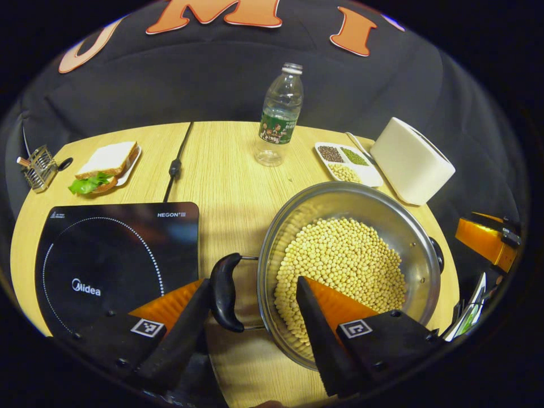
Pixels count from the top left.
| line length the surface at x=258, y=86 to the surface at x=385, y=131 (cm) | 38.9 |
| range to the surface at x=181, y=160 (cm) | 31.8 |
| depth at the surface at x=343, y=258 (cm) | 23.1 |
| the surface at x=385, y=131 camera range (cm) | 40.8 |
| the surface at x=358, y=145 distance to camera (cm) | 51.5 |
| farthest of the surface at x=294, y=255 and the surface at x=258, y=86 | surface at x=258, y=86 |
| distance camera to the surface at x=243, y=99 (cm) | 43.9 |
